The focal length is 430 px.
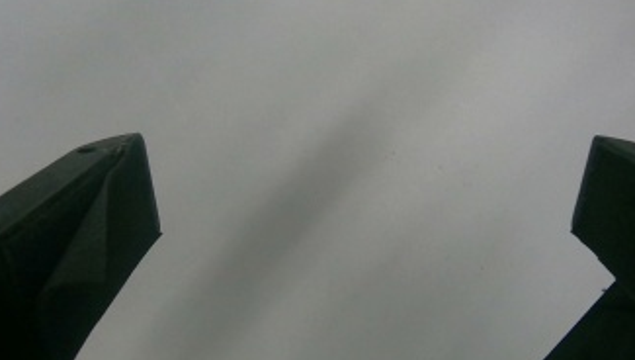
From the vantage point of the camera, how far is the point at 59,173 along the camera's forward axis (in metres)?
0.071

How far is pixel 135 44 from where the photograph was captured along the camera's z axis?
0.157 m

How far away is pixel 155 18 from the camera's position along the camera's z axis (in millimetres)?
156

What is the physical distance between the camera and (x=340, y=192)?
0.561 feet

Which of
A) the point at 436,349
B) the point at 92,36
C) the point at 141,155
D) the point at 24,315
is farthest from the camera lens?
the point at 436,349

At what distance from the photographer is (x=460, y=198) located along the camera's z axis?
0.577ft

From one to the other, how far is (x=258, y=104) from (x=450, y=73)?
0.255 feet

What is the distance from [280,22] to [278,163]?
0.053 meters

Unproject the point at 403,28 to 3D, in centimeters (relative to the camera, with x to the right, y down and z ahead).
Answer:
(3.4, -6.0, 16.5)

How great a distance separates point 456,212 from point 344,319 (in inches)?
2.57

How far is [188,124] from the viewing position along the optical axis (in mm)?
162

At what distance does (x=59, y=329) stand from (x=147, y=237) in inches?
0.99

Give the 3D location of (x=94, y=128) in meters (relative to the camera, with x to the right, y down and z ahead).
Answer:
(-0.081, -0.019, 0.159)

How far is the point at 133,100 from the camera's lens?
159mm

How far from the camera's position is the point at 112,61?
0.157 metres

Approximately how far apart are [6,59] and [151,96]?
1.92 inches

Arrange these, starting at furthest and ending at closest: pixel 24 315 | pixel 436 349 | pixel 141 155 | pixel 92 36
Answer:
pixel 436 349 > pixel 92 36 > pixel 141 155 > pixel 24 315

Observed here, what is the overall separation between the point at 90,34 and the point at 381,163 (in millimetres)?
117

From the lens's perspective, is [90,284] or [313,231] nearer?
[90,284]

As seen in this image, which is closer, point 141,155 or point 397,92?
point 141,155

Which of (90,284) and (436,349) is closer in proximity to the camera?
(90,284)

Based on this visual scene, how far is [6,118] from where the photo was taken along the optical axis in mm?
156

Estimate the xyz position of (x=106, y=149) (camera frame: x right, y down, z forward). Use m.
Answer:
(-0.037, -0.005, 0.078)
